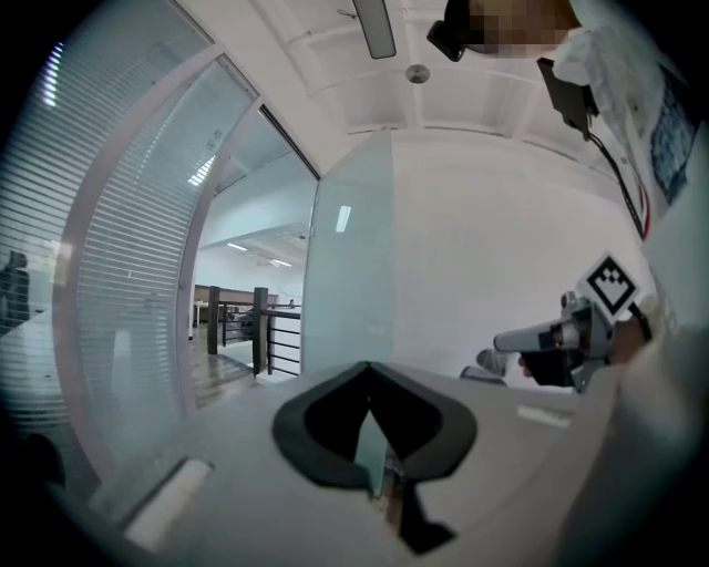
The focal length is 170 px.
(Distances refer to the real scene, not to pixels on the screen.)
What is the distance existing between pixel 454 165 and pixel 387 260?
162.8 cm

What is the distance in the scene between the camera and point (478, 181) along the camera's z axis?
1356mm

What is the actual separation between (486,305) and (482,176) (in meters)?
1.320

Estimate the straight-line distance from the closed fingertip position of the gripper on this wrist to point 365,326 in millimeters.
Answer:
686

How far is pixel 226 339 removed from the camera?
257.1cm

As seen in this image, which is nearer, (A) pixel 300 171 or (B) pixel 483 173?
(B) pixel 483 173

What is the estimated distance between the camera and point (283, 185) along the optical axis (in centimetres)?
215.6

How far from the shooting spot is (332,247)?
1.068 metres

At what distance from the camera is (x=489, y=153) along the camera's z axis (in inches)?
53.90

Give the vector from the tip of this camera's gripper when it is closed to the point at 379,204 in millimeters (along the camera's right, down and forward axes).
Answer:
(88, -435, 685)

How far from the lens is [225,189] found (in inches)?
107.30

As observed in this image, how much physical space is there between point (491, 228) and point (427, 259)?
2.275 ft

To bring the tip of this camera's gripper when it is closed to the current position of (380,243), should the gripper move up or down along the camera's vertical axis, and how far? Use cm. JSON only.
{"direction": "up", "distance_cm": 22.5}

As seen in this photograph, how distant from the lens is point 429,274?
1.359m

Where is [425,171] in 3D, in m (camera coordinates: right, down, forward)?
(0.693, -1.154, 1.520)

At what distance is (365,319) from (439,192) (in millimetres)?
1454

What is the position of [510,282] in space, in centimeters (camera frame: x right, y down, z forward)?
(128.7, 2.6, 115.4)

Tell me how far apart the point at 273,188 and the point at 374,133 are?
1.994 m

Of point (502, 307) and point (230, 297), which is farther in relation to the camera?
point (230, 297)

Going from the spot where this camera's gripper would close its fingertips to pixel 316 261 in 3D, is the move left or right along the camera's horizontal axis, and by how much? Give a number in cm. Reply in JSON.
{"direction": "left", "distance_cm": 33.4}

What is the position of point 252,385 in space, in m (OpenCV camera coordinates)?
(-1.262, 1.240, 1.559)

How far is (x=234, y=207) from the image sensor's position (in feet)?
8.164

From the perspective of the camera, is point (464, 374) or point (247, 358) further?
point (247, 358)

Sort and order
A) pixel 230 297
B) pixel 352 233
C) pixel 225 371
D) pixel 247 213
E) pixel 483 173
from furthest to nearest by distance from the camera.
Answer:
1. pixel 230 297
2. pixel 247 213
3. pixel 225 371
4. pixel 483 173
5. pixel 352 233

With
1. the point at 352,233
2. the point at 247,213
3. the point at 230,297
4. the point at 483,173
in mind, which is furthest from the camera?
the point at 230,297

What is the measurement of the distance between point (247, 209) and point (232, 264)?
1.865m

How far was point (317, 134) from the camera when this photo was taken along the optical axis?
48.28 inches
